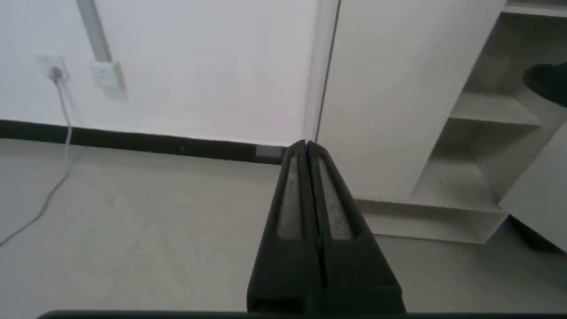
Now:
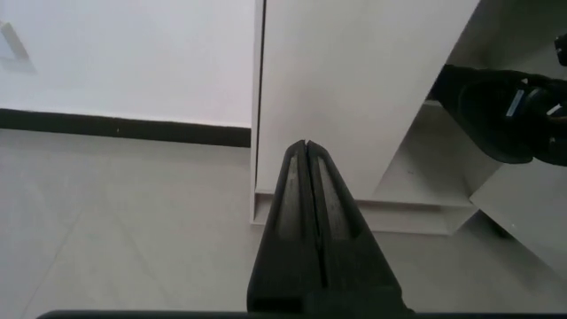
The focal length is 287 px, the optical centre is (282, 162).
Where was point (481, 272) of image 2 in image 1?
[516, 277]
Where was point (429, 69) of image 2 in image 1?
[456, 85]
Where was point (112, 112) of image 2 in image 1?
[182, 133]
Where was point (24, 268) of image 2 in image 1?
[113, 254]
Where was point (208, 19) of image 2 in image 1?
[271, 57]
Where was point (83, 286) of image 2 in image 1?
[162, 272]
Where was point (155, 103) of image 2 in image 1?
[219, 125]
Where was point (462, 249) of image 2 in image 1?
[495, 256]
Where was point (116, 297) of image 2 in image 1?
[189, 281]
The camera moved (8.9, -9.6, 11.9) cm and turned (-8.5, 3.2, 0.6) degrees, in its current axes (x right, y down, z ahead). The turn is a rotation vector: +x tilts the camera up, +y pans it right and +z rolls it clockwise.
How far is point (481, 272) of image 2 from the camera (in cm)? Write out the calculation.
Same point in image 1: (516, 277)
Lens distortion: small
Without the rotation = (516, 277) rotated by (8.5, -3.2, -0.6) degrees = (482, 224)
Parallax in y = 224 - 272 = -48 px
Pixels from centre = 224 - 162 = 62 px
Depth = (focal length · move down - pixels from centre · move ahead) / parallax = (287 · (-9.6) - 62 · 11.9) / (-48) = (-2755.2 - 737.8) / (-48) = -3493 / (-48) = 72.8 cm
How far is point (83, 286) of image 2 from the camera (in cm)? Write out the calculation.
Same point in image 1: (162, 272)
Lens distortion: small
Without the rotation = (162, 272) rotated by (8.5, -3.2, -0.6) degrees = (150, 229)
Parallax in x = 150 - 83 = 67 px
Pixels from centre = 150 - 282 = -132 px
Depth = (focal length · move right - pixels from centre · move ahead) / parallax = (287 · 8.9 - (-132) · 11.9) / 67 = (2554.3 - (-1570.8)) / 67 = 4125.1 / 67 = 61.6 cm
